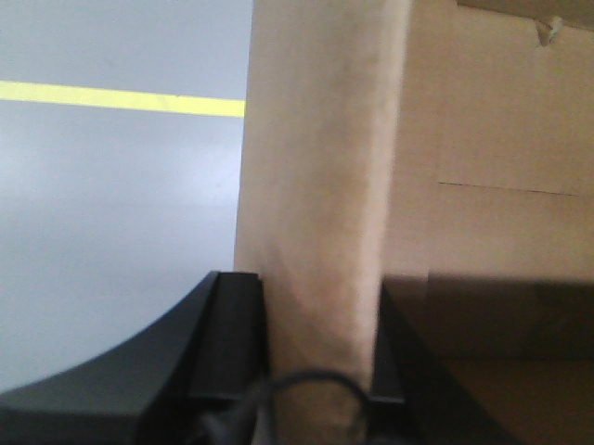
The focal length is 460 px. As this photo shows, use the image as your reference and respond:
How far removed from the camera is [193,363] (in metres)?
0.075

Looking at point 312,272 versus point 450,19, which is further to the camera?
point 450,19

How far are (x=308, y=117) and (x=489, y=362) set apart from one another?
12.76 inches

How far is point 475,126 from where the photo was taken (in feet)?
1.091

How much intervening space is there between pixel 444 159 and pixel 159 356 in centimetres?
29.5

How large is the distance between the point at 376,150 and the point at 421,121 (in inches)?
10.88

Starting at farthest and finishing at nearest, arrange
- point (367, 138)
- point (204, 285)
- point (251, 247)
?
point (251, 247) → point (204, 285) → point (367, 138)

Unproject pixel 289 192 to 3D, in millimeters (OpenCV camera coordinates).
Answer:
(0, -2, 93)

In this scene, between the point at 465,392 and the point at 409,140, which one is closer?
the point at 465,392

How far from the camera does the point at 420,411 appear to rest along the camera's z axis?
2.52 inches

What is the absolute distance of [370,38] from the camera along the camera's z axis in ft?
0.203

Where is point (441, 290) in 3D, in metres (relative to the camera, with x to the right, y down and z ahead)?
(0.111, 0.064, 0.332)

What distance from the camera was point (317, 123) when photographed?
0.078 meters

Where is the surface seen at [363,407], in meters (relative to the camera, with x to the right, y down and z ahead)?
(0.011, 0.030, 0.067)

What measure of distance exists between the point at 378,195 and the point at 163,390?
0.038 meters

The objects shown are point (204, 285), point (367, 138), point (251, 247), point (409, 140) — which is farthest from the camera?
point (409, 140)

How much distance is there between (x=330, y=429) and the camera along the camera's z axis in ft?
0.226

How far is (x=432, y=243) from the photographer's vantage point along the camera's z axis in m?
0.330

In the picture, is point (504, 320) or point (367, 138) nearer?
point (367, 138)

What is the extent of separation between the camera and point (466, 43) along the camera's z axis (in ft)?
1.080

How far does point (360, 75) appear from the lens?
0.064 meters

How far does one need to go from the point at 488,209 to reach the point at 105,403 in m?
0.333
